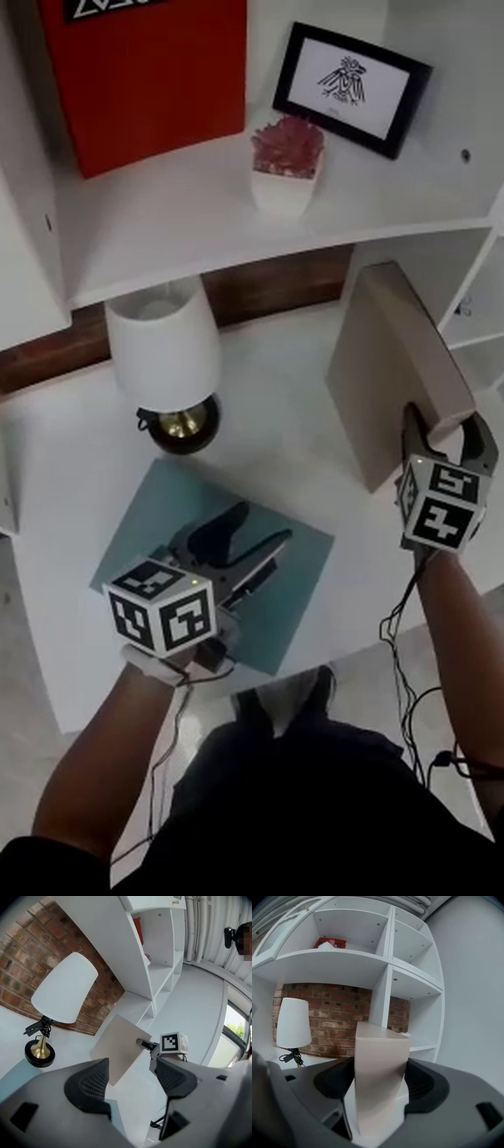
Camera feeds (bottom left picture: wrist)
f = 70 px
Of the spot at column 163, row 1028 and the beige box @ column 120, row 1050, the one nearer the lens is the beige box @ column 120, row 1050.
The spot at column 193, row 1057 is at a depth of 64.2 cm.
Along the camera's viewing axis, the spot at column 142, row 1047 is 29.0 cm out.
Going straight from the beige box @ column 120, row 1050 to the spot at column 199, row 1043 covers 98.0 cm.
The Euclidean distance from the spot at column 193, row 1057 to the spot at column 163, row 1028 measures 54.4 cm.
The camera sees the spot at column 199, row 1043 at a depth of 65.8 cm.
